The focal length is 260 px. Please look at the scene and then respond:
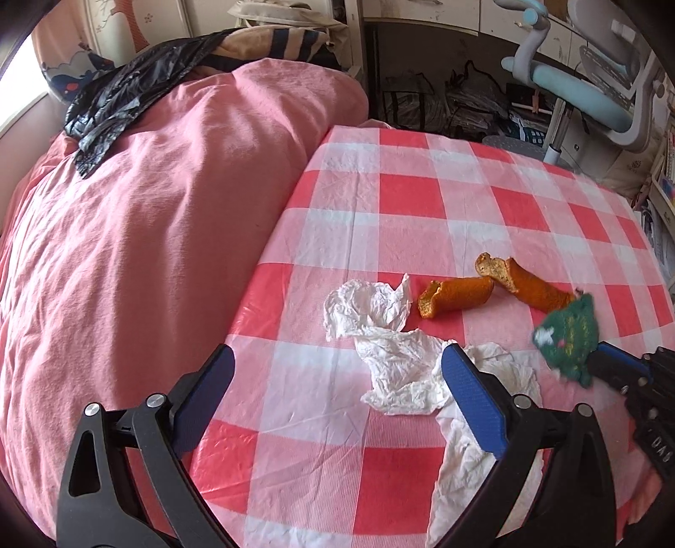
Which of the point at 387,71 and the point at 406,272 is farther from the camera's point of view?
the point at 387,71

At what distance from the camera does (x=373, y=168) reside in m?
0.232

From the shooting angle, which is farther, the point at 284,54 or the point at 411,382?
the point at 284,54

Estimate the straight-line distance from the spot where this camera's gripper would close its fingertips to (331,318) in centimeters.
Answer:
1.5

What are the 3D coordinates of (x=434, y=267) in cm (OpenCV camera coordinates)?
(6.7, -0.4, 16.8)

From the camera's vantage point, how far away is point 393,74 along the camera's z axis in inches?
42.30

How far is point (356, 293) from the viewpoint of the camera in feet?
0.502

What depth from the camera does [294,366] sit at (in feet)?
0.451

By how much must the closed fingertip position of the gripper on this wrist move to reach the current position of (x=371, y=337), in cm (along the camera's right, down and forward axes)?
(1.9, -0.2, 0.2)

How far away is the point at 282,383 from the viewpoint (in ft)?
0.433

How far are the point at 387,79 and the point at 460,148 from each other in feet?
3.859

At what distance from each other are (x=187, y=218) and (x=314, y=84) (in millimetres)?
302

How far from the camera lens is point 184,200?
16.7 cm

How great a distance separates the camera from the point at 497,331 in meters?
0.138

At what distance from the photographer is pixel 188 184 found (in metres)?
0.173

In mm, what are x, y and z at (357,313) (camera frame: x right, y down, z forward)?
(12, 22, 141)

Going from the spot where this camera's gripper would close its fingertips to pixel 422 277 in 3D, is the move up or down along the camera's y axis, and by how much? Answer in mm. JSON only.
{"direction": "up", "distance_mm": 32}

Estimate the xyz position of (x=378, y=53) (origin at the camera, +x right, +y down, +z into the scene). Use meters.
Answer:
(0.225, -1.167, 0.992)

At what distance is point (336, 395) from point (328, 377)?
0.036 feet

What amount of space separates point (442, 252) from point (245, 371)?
151 millimetres

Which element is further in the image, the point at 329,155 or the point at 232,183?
the point at 329,155

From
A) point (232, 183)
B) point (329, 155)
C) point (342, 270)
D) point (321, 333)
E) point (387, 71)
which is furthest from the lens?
point (387, 71)

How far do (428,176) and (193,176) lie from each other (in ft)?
0.682

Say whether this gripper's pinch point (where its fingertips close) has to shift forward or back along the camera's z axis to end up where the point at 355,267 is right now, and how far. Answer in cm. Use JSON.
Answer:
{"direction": "forward", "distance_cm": 4.2}

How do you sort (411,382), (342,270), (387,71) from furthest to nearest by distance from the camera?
(387,71)
(342,270)
(411,382)

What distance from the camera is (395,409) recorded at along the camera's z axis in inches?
4.57

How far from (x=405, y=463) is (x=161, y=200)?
23.7 centimetres
